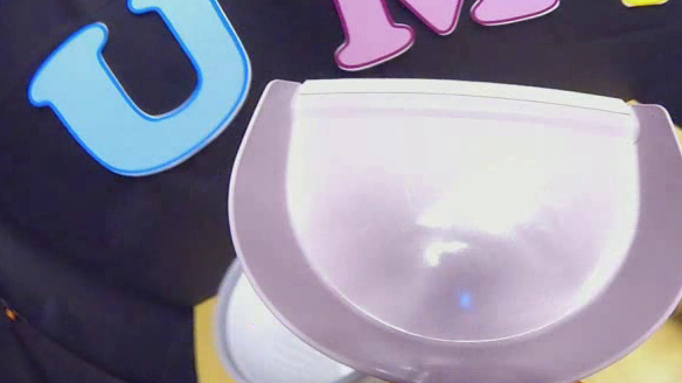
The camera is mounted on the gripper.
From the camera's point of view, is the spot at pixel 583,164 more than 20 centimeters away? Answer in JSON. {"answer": false}
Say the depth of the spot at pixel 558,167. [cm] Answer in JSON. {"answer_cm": 11.2}
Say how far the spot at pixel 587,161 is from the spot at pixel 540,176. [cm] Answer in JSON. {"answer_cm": 1.9}
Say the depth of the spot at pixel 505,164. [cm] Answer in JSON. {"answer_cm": 11.9}
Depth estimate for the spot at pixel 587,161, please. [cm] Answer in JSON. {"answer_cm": 10.8}
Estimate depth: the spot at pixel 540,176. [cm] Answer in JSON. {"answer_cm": 11.4}
